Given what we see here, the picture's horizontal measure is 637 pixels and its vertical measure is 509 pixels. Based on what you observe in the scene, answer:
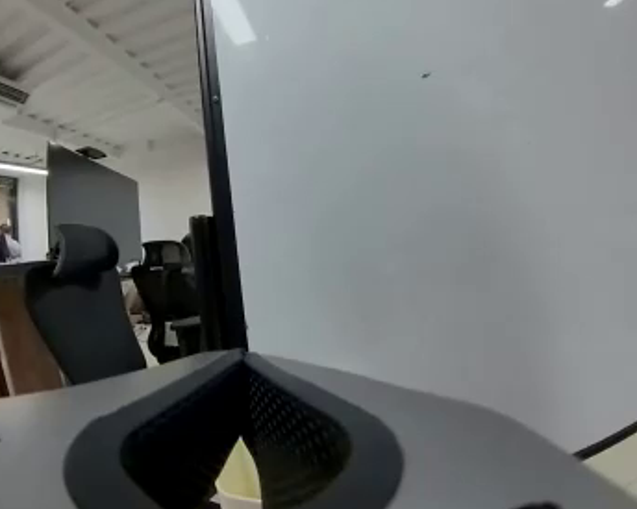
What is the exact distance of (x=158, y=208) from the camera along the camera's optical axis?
3292 millimetres

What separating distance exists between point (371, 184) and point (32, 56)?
2.837m

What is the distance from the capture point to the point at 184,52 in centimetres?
188.4

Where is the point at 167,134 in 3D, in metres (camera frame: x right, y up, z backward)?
(-2.037, 1.643, -3.219)

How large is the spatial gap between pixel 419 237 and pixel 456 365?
119mm

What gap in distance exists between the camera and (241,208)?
24.0cm

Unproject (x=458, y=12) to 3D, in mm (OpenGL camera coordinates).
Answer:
(154, 225, -213)

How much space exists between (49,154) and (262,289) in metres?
1.422

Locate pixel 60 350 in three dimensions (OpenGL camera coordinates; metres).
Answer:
(-0.613, -0.277, -0.506)

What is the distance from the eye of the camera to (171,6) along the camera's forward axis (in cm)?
131.7

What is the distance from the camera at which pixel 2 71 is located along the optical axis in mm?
1057

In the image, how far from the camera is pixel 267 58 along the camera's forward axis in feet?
0.738

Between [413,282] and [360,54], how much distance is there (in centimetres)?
20.6

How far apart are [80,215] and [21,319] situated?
0.719 metres

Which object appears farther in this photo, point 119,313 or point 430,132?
point 119,313

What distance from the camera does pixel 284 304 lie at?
24.8cm

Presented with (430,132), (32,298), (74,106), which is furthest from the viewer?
(74,106)

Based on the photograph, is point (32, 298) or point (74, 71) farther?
point (74, 71)

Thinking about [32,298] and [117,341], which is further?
[117,341]

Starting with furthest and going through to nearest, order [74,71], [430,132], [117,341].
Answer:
[74,71] > [117,341] > [430,132]

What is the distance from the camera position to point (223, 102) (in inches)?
9.08

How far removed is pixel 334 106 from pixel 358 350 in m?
0.214

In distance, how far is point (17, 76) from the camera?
3.968 ft
